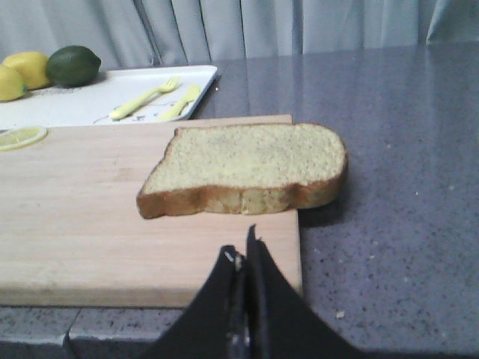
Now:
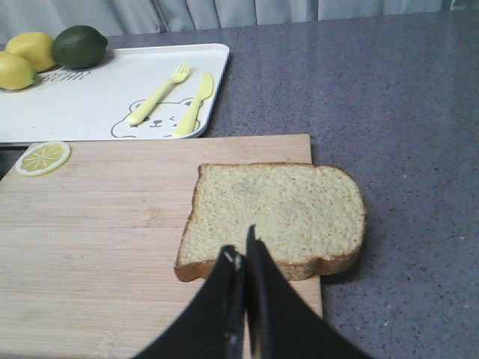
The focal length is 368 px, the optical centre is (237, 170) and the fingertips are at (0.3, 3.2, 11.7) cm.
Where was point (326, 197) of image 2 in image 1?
[305, 143]
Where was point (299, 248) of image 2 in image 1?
[275, 177]
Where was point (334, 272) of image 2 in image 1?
[312, 204]
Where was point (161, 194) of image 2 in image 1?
[134, 158]
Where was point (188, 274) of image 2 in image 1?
[151, 207]
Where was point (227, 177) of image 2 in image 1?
[204, 135]
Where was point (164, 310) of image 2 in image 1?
[120, 242]
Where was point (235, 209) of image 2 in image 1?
[209, 155]
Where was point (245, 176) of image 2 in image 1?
[222, 134]
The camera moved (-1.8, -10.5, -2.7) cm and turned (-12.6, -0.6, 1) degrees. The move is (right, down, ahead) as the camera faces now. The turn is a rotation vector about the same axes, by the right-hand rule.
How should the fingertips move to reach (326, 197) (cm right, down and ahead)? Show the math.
In image 1: (305, 143)
Lens distortion: small
Corrected for the turn = (305, 143) rotated by (12.6, 0.6, -1) degrees = (311, 57)
Disparity in y = 57 - 197 = -140 px
Pixels from centre = 57 - 170 = -113 px
Depth = (focal length · move down - pixels from centre · move ahead) / disparity = (368 · (-10.5) - (-113) · (-2.7)) / (-140) = (-3864 - 305.1) / (-140) = -4169.1 / (-140) = 29.8 cm
Right of the camera = (x - centre x) · depth / focal length = (326 - 237) · 29.8 / 368 = 7.2 cm
Down from the camera = (y - centre y) · depth / focal length = (197 - 170) · 29.8 / 368 = 2.2 cm
Offset = (right, down, depth) - fingertips = (7.2, 2.2, 29.8) - (0.3, 3.2, 11.7) = (6.9, -1.0, 18.1) cm
Would closing now pinch that exact spot? no
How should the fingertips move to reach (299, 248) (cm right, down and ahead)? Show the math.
In image 1: (275, 177)
Lens distortion: small
Corrected for the turn = (275, 177) rotated by (12.6, 0.6, -1) degrees = (279, 94)
Disparity in y = 94 - 248 = -154 px
Pixels from centre = 94 - 170 = -76 px
Depth = (focal length · move down - pixels from centre · move ahead) / disparity = (368 · (-10.5) - (-76) · (-2.7)) / (-154) = (-3864 - 205.2) / (-154) = -4069.2 / (-154) = 26.4 cm
Right of the camera = (x - centre x) · depth / focal length = (299 - 237) · 26.4 / 368 = 4.4 cm
Down from the camera = (y - centre y) · depth / focal length = (248 - 170) · 26.4 / 368 = 5.6 cm
Offset = (right, down, depth) - fingertips = (4.4, 5.6, 26.4) - (0.3, 3.2, 11.7) = (4.1, 2.4, 14.7) cm
Would closing now pinch that exact spot? no
